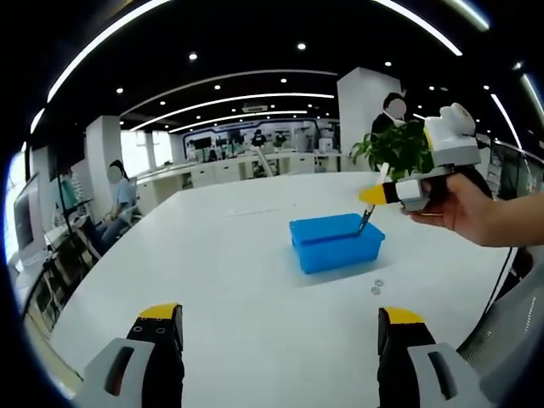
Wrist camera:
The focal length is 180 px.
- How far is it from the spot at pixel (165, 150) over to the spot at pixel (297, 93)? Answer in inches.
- about 168.6 in
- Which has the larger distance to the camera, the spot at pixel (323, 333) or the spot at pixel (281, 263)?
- the spot at pixel (281, 263)
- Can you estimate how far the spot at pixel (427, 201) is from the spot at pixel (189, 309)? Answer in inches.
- about 14.4 in
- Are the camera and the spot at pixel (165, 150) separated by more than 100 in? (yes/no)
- yes
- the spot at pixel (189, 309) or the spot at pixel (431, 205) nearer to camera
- the spot at pixel (431, 205)
